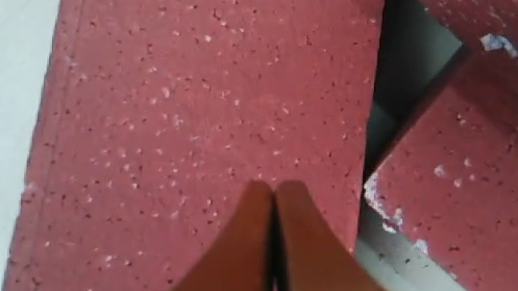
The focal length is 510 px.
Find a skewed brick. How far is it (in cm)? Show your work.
Location: (207, 67)
Endpoints: (44, 91), (365, 129)
Size in pixels = √((365 − 44)² + (129 − 91)²) = 323 px
Real size ≈ 11.7 cm
Distance from the camera = focal length × real size / size in pixels = 510 × 11.7 / 323 = 18.5 cm
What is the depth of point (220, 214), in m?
0.179
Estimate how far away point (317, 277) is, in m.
0.077
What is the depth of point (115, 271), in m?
0.177
